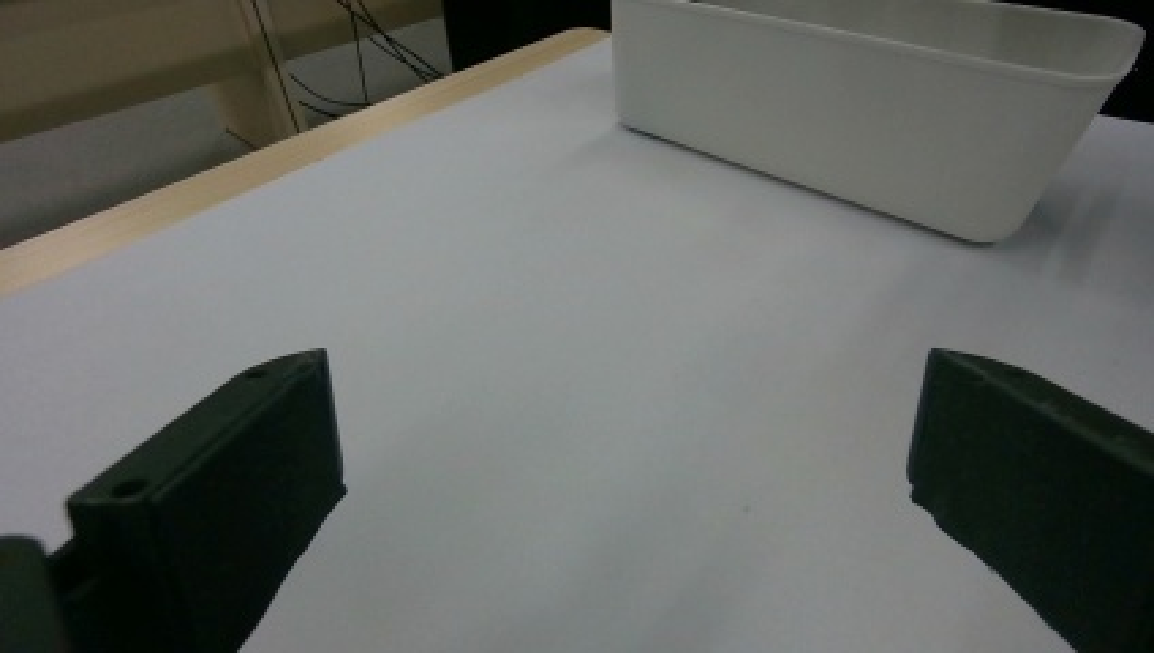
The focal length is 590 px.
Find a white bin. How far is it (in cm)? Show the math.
Pixel: (915, 104)
Endpoints: (615, 75), (1079, 133)
Size in the image = √((1079 − 615)² + (133 − 75)²) = 468 px
Physical size ≈ 25.8 cm
Distance = focal length × physical size ÷ size in the image = 590 × 25.8 ÷ 468 = 32.5 cm
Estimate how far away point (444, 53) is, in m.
1.806
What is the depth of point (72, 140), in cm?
192.8
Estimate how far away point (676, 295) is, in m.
0.299
